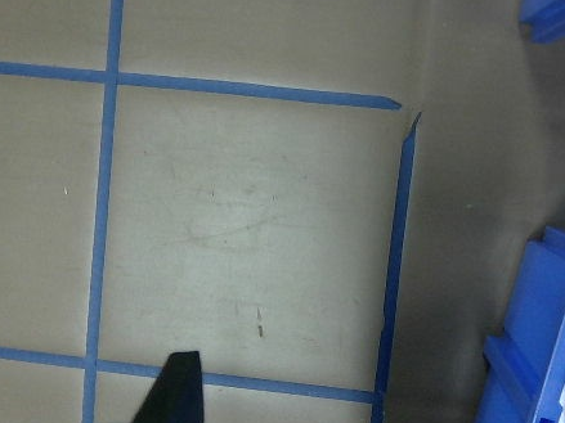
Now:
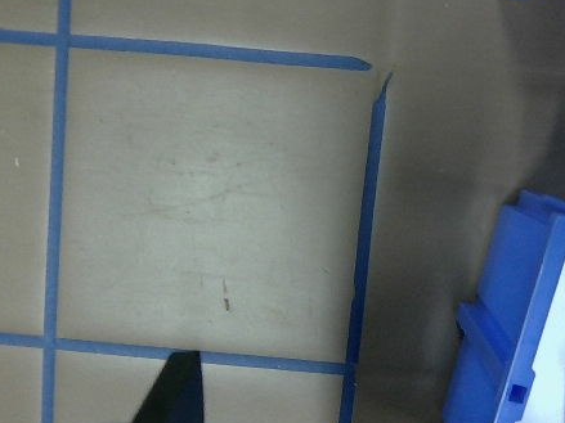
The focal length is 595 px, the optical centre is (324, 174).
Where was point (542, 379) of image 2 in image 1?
out of view
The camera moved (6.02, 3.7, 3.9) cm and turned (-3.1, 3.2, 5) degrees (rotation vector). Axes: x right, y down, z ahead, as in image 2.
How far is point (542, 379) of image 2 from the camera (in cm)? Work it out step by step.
Same point in image 1: out of view, so can't triangulate
Estimated depth: about 42.7 cm
